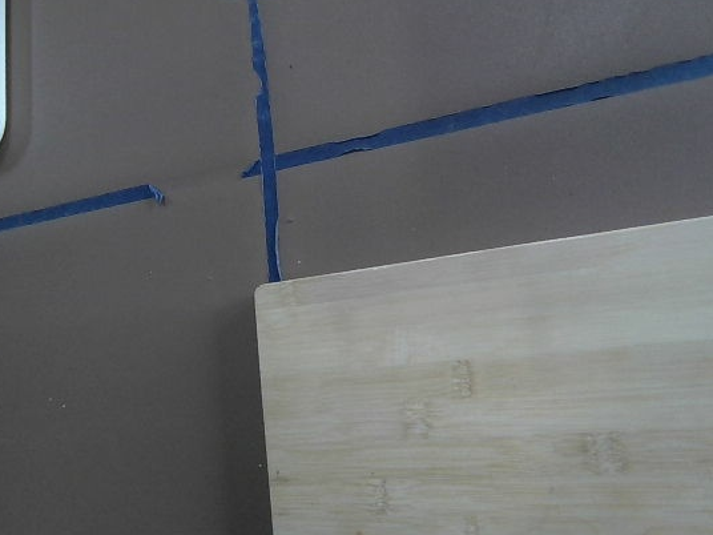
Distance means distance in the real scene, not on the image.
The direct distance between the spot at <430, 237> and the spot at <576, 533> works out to 0.162 metres.
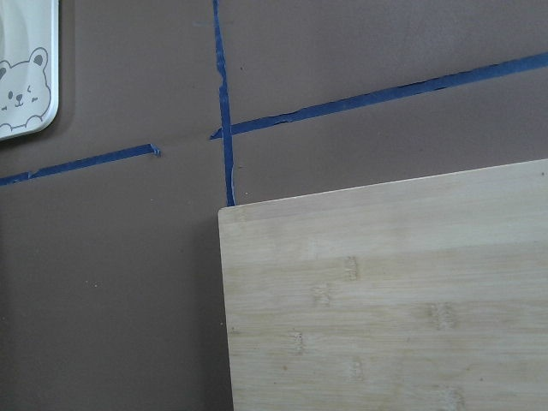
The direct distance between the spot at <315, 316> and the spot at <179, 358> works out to 0.152 metres.
